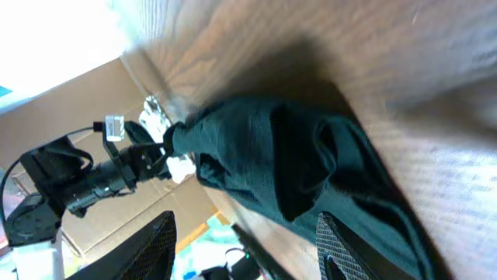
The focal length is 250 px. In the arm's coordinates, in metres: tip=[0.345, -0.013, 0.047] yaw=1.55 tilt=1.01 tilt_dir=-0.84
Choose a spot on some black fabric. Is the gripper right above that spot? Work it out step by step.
Black fabric: pixel (283, 154)
Spot straight below the gripper: (345, 143)
Offset right in the picture ~ -0.013 m
Offset up in the picture ~ 0.004 m
Picture right, in the arm's axes = (cos(yaw), sin(yaw)) = (cos(1.55), sin(1.55)) = (0.021, 1.000)
Picture up, in the arm's axes = (-sin(yaw), cos(yaw)) = (-1.000, 0.021)
Move = offset right * picture right + offset up * picture up = -0.013 * (0.021, 1.000) + 0.004 * (-1.000, 0.021) = (-0.004, -0.013) m
Target = tip + move = (0.345, -0.013) + (-0.004, -0.013) = (0.341, -0.026) m
Distance to move = sqrt((-0.004)**2 + (-0.013)**2) = 0.014 m
Lined up (within 0.02 m)? 0.014 < 0.02, so yes
